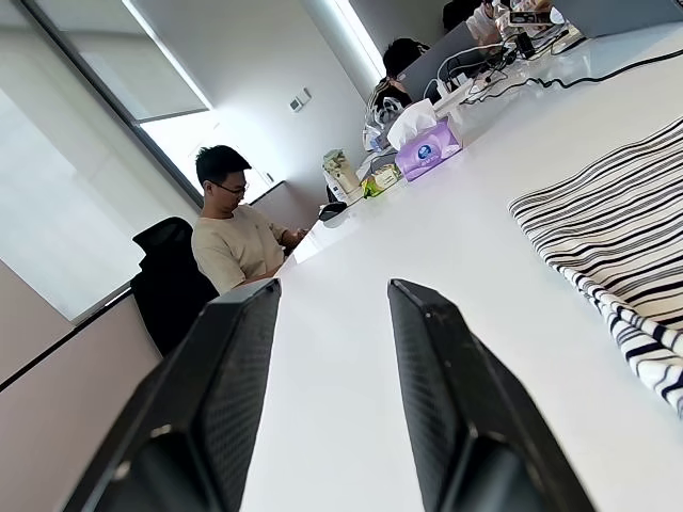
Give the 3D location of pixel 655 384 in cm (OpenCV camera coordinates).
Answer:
(12.3, 4.3, 12.6)

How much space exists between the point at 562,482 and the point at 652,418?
124 mm

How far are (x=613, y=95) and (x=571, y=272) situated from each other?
0.33 m

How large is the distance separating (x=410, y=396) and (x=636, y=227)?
0.22 metres

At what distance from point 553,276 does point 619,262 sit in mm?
36

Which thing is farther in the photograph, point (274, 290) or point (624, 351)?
point (624, 351)

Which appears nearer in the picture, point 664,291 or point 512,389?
point 512,389

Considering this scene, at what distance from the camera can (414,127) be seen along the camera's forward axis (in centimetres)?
65.8

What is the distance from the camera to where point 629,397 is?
137mm

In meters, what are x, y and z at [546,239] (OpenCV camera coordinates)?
(0.156, -0.027, 0.249)

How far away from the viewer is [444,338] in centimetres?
6.4

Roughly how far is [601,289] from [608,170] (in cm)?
15.9

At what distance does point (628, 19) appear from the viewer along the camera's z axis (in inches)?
19.68

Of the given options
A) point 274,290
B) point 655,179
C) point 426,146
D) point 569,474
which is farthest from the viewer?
point 426,146

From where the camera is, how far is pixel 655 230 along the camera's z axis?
0.19m

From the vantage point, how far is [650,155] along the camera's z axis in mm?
251

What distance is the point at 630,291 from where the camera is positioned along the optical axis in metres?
0.17

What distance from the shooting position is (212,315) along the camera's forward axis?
7.0 cm

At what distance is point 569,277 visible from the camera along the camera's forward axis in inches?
7.91

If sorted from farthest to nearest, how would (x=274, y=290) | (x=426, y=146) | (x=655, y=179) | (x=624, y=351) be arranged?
(x=426, y=146) > (x=655, y=179) > (x=624, y=351) > (x=274, y=290)

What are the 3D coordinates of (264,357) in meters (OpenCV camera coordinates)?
(-0.020, 0.021, 0.081)

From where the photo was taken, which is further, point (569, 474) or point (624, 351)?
point (624, 351)
